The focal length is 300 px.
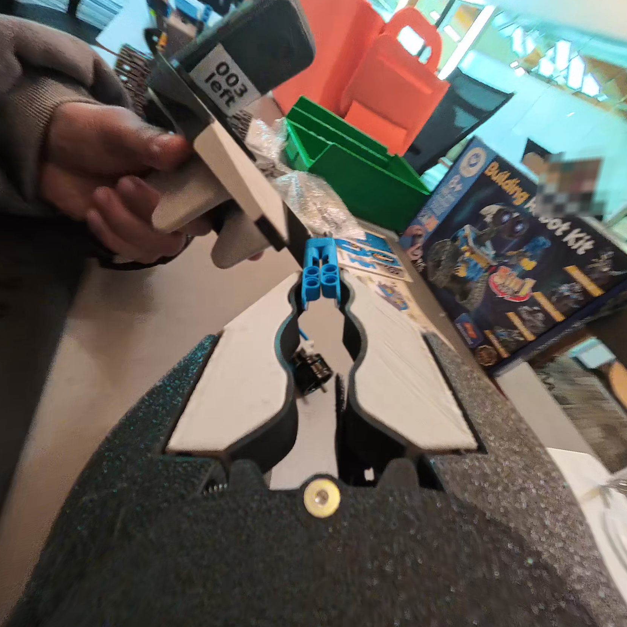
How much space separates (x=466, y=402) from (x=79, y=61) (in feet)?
0.883

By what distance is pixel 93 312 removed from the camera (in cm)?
21.8

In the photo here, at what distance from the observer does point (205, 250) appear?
315mm

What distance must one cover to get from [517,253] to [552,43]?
5775 mm

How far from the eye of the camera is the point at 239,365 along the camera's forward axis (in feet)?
0.276

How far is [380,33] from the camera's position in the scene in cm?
55.3

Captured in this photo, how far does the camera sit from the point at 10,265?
0.626ft

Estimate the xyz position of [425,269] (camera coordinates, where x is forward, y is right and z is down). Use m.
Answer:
(0.560, 0.214, -0.085)

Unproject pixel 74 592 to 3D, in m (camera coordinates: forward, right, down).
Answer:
(0.044, -0.033, 0.038)

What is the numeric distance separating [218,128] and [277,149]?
463 millimetres

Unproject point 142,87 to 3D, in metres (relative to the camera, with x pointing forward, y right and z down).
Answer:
(0.346, -0.192, -0.258)

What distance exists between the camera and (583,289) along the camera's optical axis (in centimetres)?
34.5

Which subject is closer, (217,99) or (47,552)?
(47,552)

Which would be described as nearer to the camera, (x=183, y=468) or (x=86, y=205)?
(x=183, y=468)

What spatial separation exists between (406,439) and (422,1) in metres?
6.758

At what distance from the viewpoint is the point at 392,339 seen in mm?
91

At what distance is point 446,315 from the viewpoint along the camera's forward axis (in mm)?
512

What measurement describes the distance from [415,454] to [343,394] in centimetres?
22.7

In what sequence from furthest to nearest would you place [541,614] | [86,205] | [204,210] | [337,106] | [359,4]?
[337,106], [359,4], [86,205], [204,210], [541,614]

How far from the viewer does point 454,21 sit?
4.731 meters

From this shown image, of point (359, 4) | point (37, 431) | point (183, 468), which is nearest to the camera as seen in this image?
point (183, 468)

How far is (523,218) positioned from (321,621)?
50.2 centimetres

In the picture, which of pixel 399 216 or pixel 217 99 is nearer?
pixel 217 99
